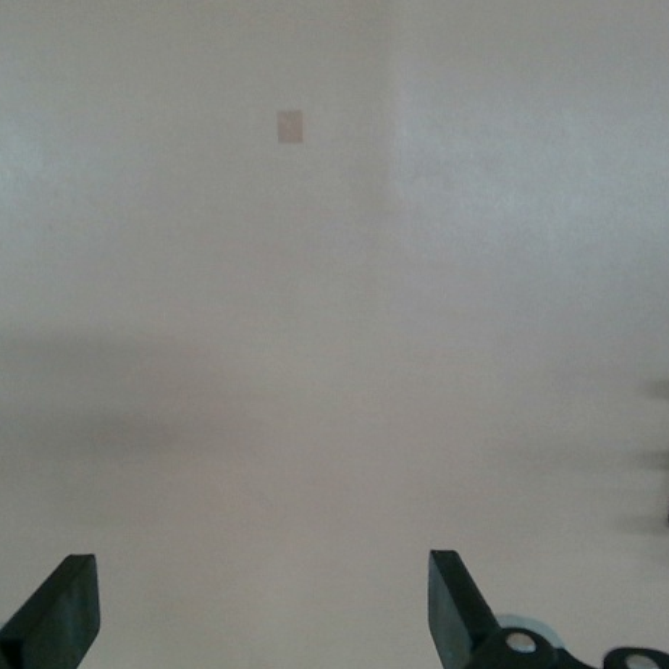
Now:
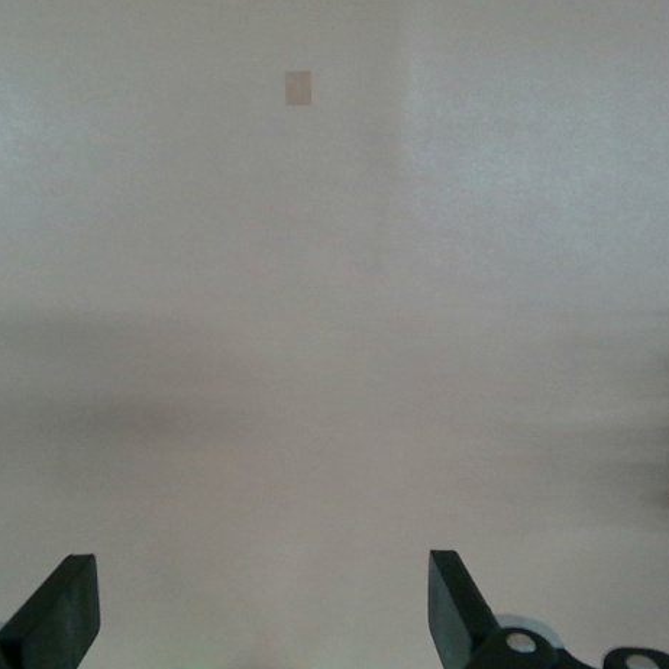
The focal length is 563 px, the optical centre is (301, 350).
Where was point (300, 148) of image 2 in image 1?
[292, 184]
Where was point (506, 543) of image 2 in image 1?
[500, 571]
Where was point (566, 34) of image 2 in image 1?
[549, 74]
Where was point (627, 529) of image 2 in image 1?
[621, 555]
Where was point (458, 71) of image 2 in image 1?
[445, 110]
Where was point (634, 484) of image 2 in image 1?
[627, 510]
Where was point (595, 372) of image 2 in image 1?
[585, 400]
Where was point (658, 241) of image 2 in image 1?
[643, 271]
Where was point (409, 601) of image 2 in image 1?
[404, 630]
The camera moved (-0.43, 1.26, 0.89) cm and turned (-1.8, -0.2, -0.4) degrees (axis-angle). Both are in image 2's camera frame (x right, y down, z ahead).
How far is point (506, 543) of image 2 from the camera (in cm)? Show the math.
In image 1: (500, 571)
Lens distortion: small
Corrected for the turn = (500, 571) rotated by (1.8, 0.2, 0.4) degrees = (498, 552)
Shift in y = 552 - 543 = 9 px, too small to triangulate
Estimated depth ~ 61.4 cm
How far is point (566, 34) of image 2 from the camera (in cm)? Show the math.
In image 1: (549, 74)
Lens distortion: small
Corrected for the turn = (549, 74) rotated by (1.8, 0.2, 0.4) degrees = (557, 53)
Shift in y = 53 - 34 = 19 px
Pixels from centre = 53 - 350 = -297 px
Depth = (focal length * move down - pixels from centre * move ahead) / shift = (563 * 1.26 - (-297) * 0.89) / 19 = (709.38 - (-264.33)) / 19 = 973.71 / 19 = 51.2 cm
